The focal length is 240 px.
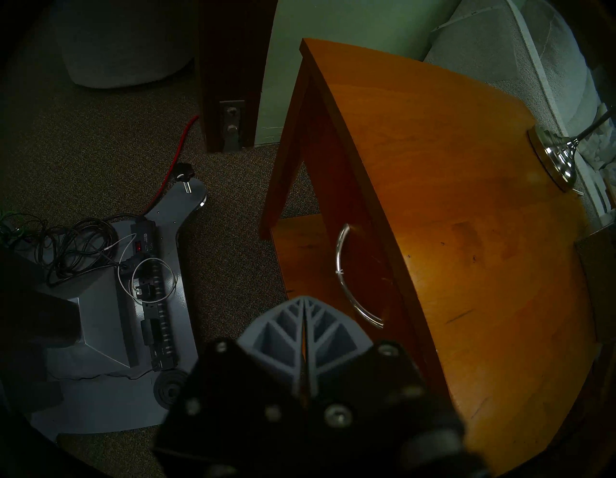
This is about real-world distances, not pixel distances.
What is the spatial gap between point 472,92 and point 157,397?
0.896 metres

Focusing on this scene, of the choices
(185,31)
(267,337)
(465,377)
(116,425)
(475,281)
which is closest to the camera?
(267,337)

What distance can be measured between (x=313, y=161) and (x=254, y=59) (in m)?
0.491

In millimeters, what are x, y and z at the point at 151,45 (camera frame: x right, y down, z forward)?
(-582, -729, 720)

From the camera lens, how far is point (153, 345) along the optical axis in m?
0.486

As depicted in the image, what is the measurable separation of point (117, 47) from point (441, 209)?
114.8 centimetres

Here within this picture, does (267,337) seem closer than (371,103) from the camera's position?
Yes

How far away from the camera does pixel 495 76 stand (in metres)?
0.524

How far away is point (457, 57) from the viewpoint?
609 millimetres

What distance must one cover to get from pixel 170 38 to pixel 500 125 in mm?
1106

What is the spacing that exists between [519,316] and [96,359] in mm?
709

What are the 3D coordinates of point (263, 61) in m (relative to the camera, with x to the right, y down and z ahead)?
(-0.112, -0.485, 0.597)

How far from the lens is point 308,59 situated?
0.826 ft

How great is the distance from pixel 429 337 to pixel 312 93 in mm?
290

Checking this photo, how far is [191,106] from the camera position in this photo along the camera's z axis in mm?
914

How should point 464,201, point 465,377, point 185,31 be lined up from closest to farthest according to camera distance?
point 465,377 → point 464,201 → point 185,31

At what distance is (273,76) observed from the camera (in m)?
0.666

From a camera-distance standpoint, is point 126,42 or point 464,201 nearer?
point 464,201

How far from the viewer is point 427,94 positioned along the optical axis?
0.928ft

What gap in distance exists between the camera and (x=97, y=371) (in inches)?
16.25

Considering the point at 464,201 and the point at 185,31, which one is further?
the point at 185,31

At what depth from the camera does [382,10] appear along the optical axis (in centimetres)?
54.4

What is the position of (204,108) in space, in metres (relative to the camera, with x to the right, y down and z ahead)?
(-0.304, -0.393, 0.672)
